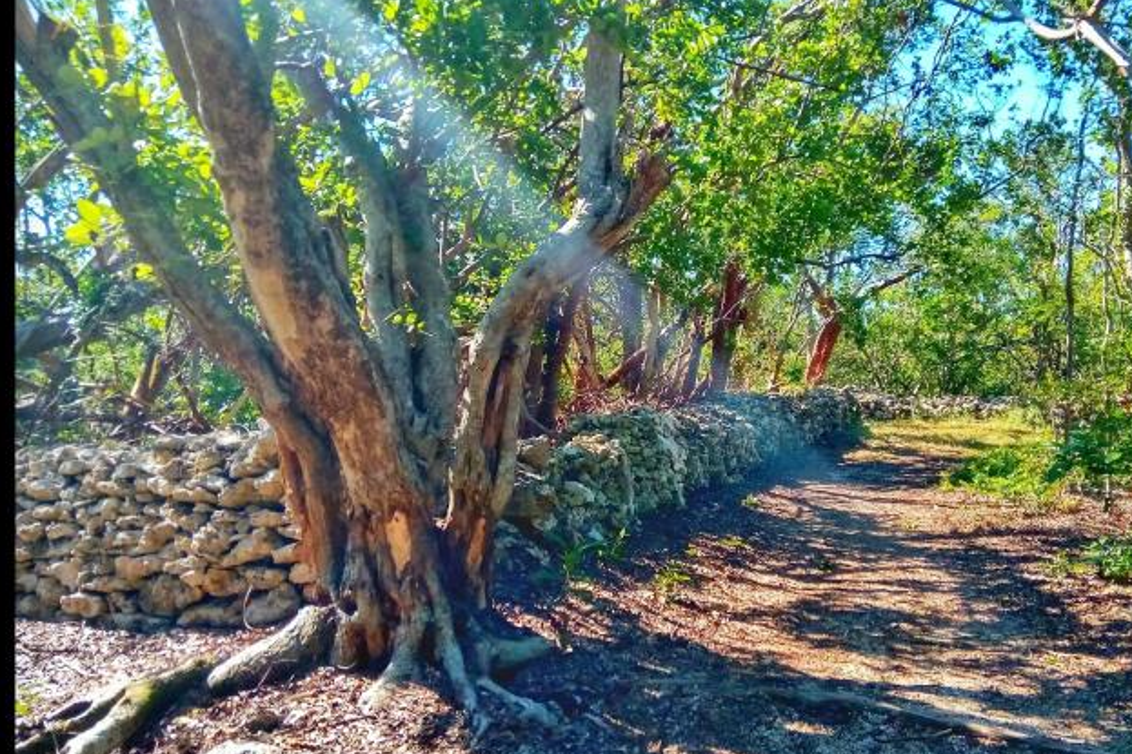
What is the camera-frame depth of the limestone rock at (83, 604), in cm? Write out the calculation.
Opposite edges: (59, 600), (107, 610)
Actual size across the view ≈ 37.2 cm
Apparent size = √((107 - 59)² + (610 - 600)²) = 49 px
Focal length ≈ 760 px
Distance = focal length × actual size / apparent size = 760 × 37.2 / 49 = 577.0 cm
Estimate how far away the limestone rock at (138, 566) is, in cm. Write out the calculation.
Opposite edges: (114, 569), (161, 567)
Actual size across the view ≈ 35.7 cm
Apparent size = √((161 - 114)² + (569 - 567)²) = 47 px
Distance = focal length × actual size / apparent size = 760 × 35.7 / 47 = 577.3 cm
